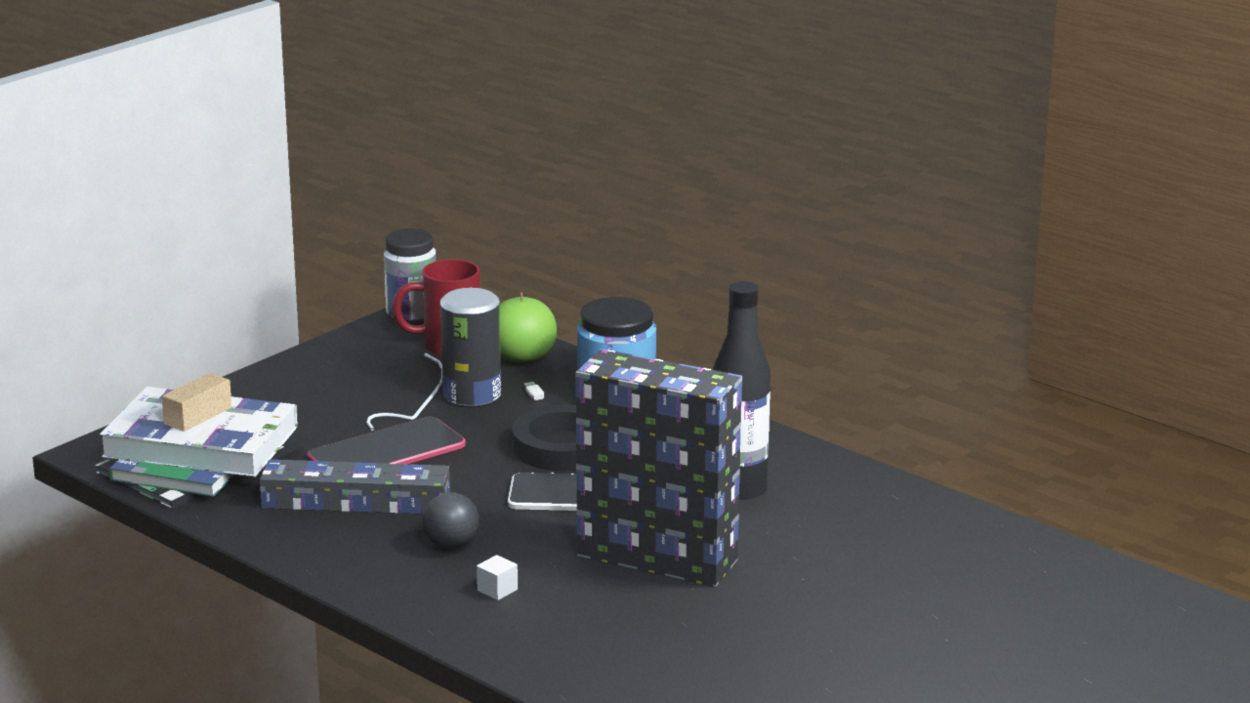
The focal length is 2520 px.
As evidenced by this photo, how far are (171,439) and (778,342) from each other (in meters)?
2.234

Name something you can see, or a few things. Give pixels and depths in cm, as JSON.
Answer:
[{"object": "jar", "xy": [406, 268], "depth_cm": 301.8}, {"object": "can", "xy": [471, 347], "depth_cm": 280.9}]

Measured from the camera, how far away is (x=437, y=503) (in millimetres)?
2531

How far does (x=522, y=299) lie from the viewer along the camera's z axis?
2.935 m

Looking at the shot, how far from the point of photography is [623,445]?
246.5cm

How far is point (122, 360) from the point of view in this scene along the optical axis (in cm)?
315.0

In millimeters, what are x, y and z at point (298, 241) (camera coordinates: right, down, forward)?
(-672, -226, 5191)

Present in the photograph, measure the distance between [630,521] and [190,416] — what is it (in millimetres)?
509

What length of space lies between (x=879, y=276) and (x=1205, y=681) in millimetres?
2737

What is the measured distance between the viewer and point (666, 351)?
471.7 centimetres

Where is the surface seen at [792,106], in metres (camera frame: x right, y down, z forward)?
(0.395, -0.576, 5.943)

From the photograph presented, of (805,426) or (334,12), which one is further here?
(334,12)

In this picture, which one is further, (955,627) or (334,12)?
(334,12)

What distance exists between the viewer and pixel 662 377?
244.2 cm

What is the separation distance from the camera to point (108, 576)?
10.622ft

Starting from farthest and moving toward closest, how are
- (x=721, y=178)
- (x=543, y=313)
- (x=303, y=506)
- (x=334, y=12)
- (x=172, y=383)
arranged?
(x=334, y=12)
(x=721, y=178)
(x=172, y=383)
(x=543, y=313)
(x=303, y=506)

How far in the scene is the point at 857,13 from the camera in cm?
660.2

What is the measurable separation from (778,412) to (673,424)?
6.781 ft
